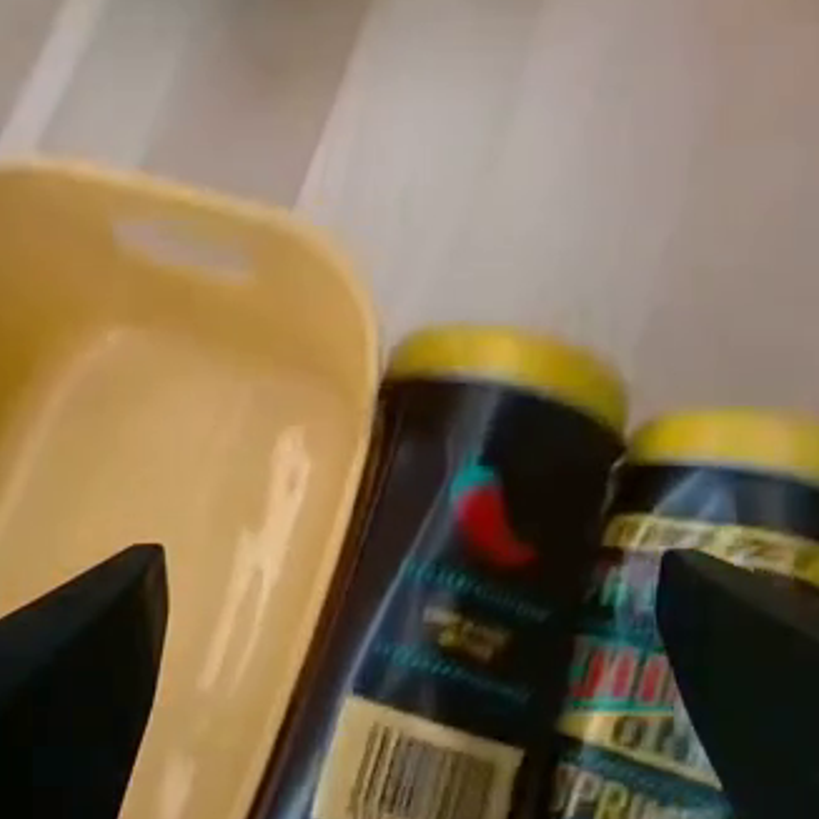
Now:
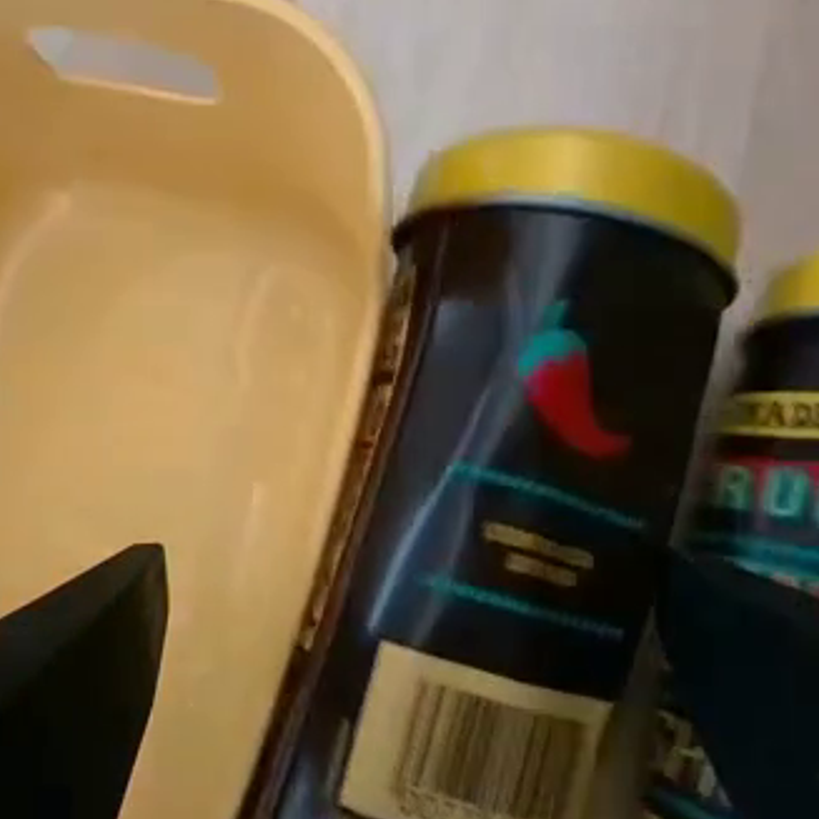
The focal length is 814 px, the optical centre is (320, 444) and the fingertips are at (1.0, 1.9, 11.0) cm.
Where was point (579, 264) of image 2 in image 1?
[501, 422]
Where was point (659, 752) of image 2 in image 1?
[561, 796]
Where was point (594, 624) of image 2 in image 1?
[507, 688]
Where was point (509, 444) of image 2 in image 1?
[447, 550]
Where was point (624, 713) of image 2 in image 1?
[533, 759]
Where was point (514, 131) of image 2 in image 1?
[466, 326]
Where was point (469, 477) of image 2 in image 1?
[417, 573]
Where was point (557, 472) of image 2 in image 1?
[481, 572]
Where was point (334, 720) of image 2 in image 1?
[309, 753]
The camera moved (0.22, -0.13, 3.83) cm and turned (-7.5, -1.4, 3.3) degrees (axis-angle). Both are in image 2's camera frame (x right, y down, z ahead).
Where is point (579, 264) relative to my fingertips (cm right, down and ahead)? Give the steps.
Match in image 1: (501, 422)
Lens distortion: small
Corrected for the turn = (501, 422) rotated by (7.5, 1.4, -3.3) degrees = (520, 303)
Parallax in x = 520 − 579 = -59 px
Pixels from centre = 520 − 320 = 200 px
Depth = (focal length × move right − pixels from centre × move ahead) ÷ parallax = (814 × 0.22 − 200 × 3.83) ÷ (-59) = (179.08 − 766) ÷ (-59) = -586.92 ÷ (-59) = 9.9 cm
Right of the camera = (x − centre x) × depth ÷ focal length = (579 − 320) × 9.9 ÷ 814 = 3.1 cm
Down from the camera = (y − centre y) × depth ÷ focal length = (264 − 444) × 9.9 ÷ 814 = -2.2 cm
From the fingertips = (right, down, depth) − fingertips = (3.1, -2.2, 9.9) − (1.0, 1.9, 11.0) = (2.1, -4.1, -1.1) cm
Between the fingers? no
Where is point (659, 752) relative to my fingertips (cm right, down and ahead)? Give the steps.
Match in image 1: (561, 796)
Lens distortion: small
Corrected for the turn = (561, 796) rotated by (7.5, 1.4, -3.3) degrees = (588, 664)
Parallax in y = 664 − 752 = -88 px
Pixels from centre = 664 − 444 = 220 px
Depth = (focal length × move down − pixels from centre × move ahead) ÷ parallax = (814 × (-0.13) − 220 × 3.83) ÷ (-88) = (-105.82 − 842.6) ÷ (-88) = -948.42 ÷ (-88) = 10.8 cm
Right of the camera = (x − centre x) × depth ÷ focal length = (659 − 320) × 10.8 ÷ 814 = 4.5 cm
Down from the camera = (y − centre y) × depth ÷ focal length = (752 − 444) × 10.8 ÷ 814 = 4.1 cm
From the fingertips = (right, down, depth) − fingertips = (4.5, 4.1, 10.8) − (1.0, 1.9, 11.0) = (3.5, 2.2, -0.2) cm
Between the fingers? no
